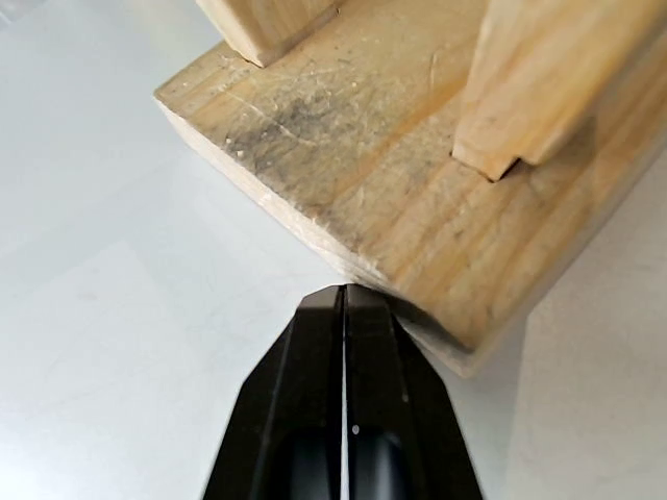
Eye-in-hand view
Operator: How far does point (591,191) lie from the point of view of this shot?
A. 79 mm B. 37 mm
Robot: A. 79 mm
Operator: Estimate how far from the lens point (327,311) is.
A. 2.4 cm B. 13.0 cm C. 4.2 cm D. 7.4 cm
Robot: D. 7.4 cm
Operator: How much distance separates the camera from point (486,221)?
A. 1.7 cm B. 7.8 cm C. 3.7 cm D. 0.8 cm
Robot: B. 7.8 cm
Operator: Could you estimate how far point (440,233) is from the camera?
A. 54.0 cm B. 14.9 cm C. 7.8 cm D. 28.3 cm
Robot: C. 7.8 cm
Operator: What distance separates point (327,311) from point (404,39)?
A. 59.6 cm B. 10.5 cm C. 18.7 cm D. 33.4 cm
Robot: B. 10.5 cm
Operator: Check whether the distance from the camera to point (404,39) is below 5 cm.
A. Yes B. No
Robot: B. No
